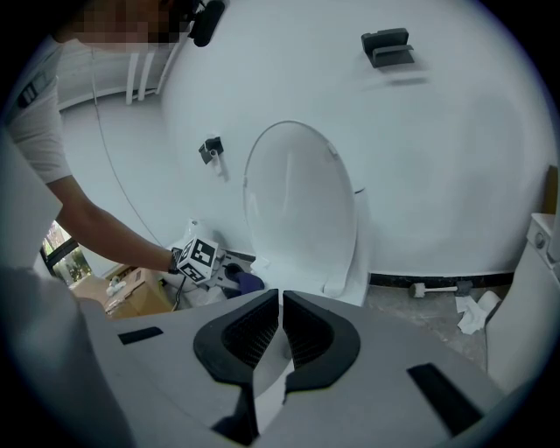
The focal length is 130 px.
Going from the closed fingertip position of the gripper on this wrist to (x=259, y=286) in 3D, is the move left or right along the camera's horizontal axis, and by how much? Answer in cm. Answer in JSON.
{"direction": "left", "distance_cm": 5.2}

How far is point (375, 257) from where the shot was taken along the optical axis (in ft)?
1.848

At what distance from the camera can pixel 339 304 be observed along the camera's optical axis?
0.079 metres

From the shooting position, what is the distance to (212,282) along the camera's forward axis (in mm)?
277

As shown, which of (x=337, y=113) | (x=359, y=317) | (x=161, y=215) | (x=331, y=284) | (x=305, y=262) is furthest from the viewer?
(x=161, y=215)

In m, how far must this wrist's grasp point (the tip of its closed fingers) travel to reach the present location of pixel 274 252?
0.324

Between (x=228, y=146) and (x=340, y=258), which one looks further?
(x=228, y=146)

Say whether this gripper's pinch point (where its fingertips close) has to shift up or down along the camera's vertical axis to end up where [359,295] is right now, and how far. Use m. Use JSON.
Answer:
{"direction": "down", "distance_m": 0.111}

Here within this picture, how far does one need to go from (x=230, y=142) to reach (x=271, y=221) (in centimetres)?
69.7

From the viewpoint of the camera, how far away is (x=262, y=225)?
0.429 metres

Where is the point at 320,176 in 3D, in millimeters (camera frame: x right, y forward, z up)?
(84, 274, 107)

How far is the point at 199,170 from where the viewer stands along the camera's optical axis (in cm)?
107.0

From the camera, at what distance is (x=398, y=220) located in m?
0.443

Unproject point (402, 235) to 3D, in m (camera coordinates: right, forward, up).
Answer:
(0.518, 0.451, -0.046)

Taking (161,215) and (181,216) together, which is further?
(181,216)

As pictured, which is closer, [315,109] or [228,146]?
[315,109]

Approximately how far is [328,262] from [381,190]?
381 mm

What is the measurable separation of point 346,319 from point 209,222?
1582 millimetres

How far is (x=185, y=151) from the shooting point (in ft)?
3.627

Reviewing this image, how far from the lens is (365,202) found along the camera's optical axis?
0.926 ft

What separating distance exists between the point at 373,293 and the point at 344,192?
64.7 centimetres

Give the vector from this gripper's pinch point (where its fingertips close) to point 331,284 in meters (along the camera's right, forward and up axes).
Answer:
(0.117, 0.167, -0.081)

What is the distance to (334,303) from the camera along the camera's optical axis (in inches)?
3.18

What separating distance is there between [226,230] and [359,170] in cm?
119.3

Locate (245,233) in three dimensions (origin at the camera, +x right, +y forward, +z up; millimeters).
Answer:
(-307, 1082, -67)

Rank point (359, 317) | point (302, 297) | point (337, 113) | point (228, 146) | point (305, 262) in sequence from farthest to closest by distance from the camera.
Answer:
point (228, 146) → point (337, 113) → point (305, 262) → point (302, 297) → point (359, 317)

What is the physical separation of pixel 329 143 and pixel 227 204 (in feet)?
3.205
